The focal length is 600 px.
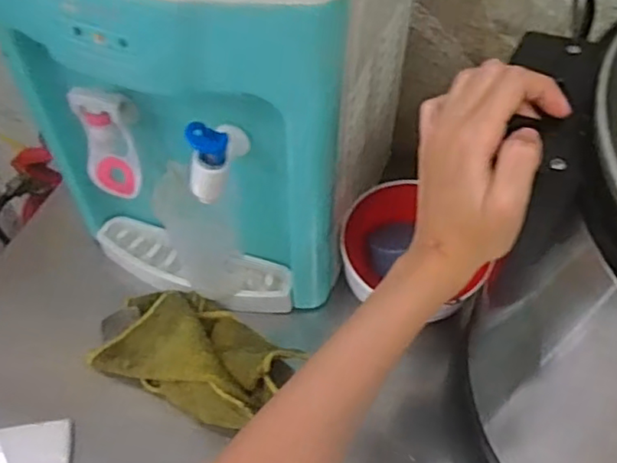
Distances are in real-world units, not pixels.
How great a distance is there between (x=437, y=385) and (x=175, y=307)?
0.939 ft

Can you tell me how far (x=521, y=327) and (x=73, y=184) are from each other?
0.43m

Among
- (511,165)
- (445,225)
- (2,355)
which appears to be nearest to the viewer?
(511,165)

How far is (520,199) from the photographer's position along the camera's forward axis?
12.17 inches

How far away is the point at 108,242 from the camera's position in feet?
2.11

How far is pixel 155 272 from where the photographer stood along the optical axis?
24.57 inches

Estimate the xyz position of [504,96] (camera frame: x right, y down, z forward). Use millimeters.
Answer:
(101, -67, 316)

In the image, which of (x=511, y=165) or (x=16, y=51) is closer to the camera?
(x=511, y=165)

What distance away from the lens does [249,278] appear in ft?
1.93

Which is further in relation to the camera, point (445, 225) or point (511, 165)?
point (445, 225)

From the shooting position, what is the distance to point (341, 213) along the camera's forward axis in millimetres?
565

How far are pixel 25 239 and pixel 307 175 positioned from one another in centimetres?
35.5

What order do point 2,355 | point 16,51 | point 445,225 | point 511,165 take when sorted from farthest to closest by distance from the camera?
point 2,355, point 16,51, point 445,225, point 511,165

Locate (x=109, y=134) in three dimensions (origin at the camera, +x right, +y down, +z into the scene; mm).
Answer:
(-158, -73, 501)

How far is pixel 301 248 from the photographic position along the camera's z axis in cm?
53.5

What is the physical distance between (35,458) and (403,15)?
50.3cm

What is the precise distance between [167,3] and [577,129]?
0.23 meters

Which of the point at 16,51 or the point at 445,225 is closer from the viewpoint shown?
the point at 445,225

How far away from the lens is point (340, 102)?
44.3 cm

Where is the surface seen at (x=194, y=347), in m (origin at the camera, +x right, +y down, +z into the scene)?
(-0.098, 0.103, 0.514)

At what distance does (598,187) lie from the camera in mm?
304

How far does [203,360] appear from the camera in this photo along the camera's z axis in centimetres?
49.7

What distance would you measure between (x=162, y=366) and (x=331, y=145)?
0.24 metres
